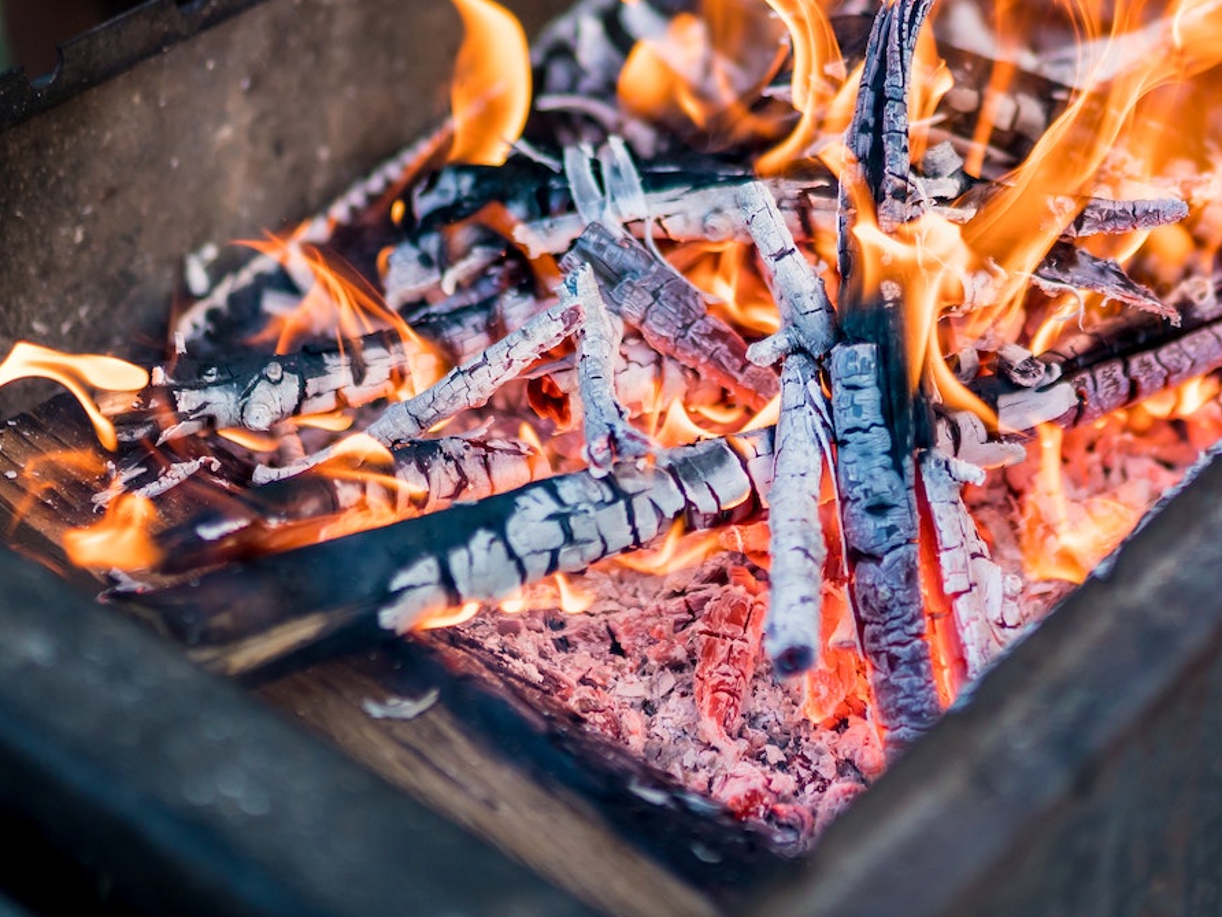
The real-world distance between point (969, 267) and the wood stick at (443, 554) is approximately 194 mm.
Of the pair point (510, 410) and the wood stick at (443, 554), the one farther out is point (510, 410).
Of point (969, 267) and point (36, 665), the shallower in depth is point (36, 665).
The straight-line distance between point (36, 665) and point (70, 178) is 277 mm.
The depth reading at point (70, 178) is 965 mm.
